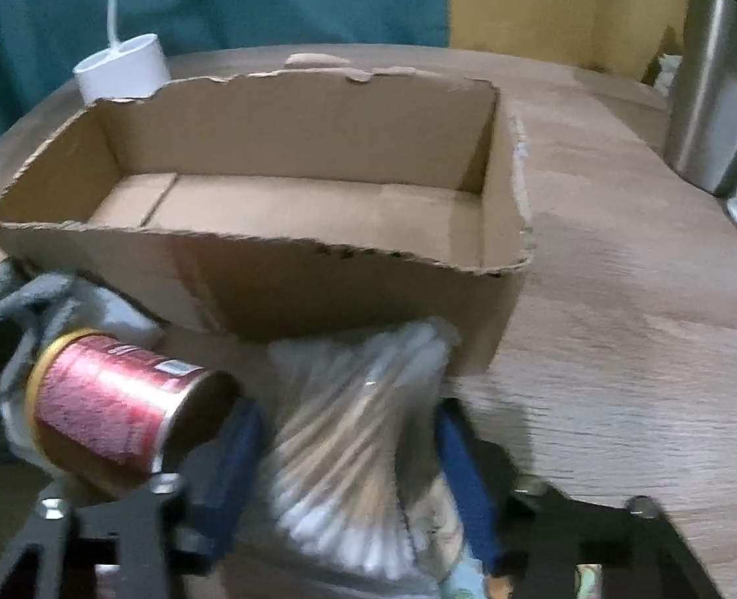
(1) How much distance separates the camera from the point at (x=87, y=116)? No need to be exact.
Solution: 0.20 metres
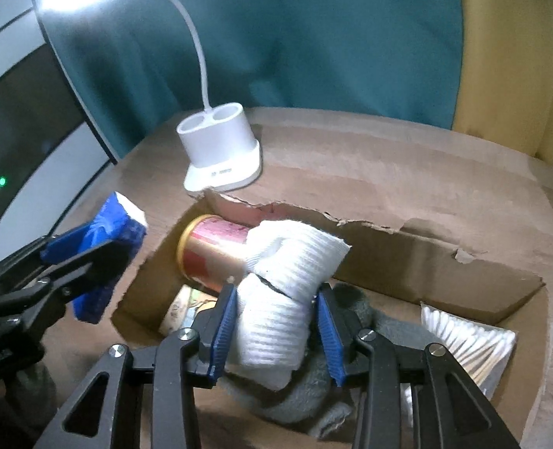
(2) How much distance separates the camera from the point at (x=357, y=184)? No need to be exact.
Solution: 0.25 metres
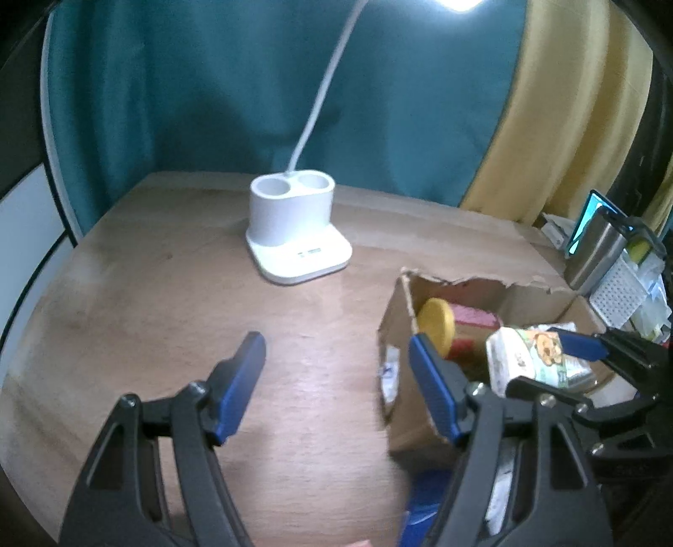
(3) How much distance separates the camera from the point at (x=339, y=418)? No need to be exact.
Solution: 0.16 metres
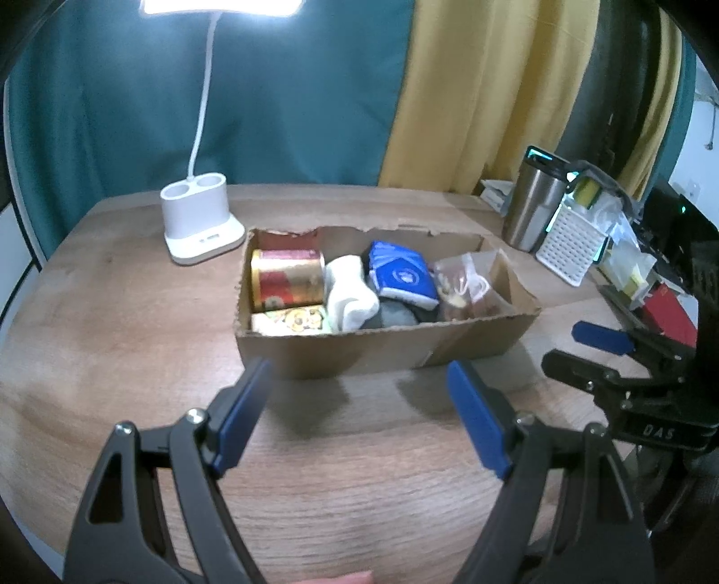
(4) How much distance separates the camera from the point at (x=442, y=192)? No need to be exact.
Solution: 0.56 metres
